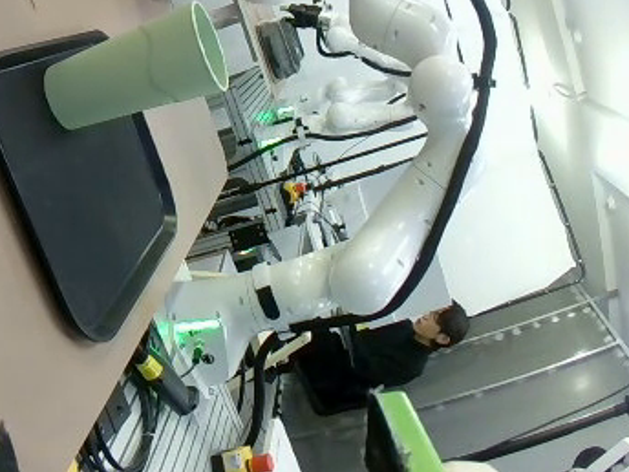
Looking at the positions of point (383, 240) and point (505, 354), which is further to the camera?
point (505, 354)

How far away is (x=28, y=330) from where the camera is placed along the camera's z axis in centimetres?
44.5

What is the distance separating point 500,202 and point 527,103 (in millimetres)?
600

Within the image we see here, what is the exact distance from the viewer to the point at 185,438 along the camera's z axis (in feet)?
3.337

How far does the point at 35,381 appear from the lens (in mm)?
437

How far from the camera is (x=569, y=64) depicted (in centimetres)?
382.9

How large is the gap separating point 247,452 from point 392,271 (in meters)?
0.399

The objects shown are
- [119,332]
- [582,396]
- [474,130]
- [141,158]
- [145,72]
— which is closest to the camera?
[145,72]

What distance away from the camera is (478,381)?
371.6 cm

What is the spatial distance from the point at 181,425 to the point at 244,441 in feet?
0.876

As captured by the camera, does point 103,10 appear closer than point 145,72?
No

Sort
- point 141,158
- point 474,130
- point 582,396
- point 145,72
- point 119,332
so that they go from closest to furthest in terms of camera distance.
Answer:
1. point 145,72
2. point 119,332
3. point 141,158
4. point 474,130
5. point 582,396

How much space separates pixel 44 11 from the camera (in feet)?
2.000

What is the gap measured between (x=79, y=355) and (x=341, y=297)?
56.3cm

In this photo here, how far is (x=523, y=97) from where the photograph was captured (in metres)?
3.748

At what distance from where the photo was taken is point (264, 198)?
8.311 feet

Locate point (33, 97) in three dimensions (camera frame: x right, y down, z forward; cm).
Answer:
(-24.4, -12.0, 53.4)

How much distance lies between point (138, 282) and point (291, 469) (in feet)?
2.414

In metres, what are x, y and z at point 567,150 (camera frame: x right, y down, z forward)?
(1.621, -0.504, 3.997)

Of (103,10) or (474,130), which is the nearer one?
(103,10)

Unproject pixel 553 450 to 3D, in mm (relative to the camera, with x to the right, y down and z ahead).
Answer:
(1151, 1014, 2914)

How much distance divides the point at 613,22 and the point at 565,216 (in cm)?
126.7

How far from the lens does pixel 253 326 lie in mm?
1063
